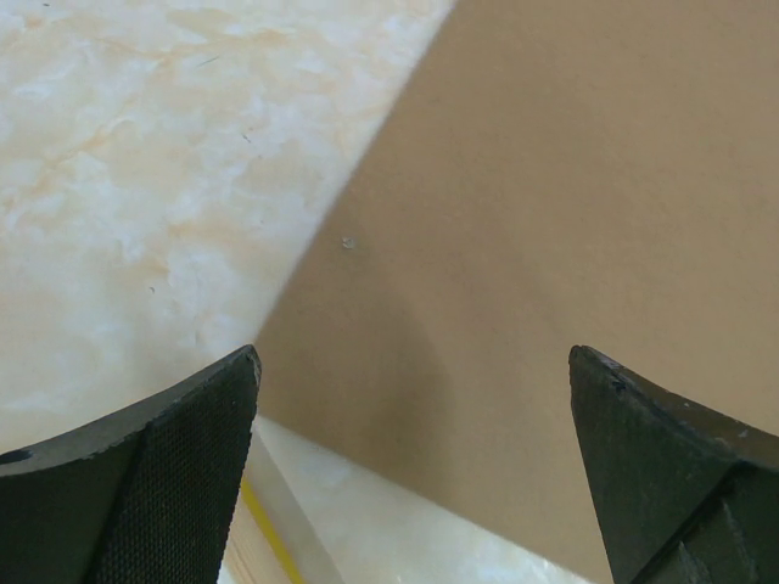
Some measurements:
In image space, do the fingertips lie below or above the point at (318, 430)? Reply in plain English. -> In the picture, the fingertips are above the point at (318, 430).
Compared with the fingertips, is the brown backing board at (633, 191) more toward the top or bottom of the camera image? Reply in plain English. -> The brown backing board at (633, 191) is nearer the top of the camera image than the fingertips.
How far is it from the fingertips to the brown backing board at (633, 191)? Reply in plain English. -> The distance separating the brown backing board at (633, 191) from the fingertips is 15.9 centimeters.
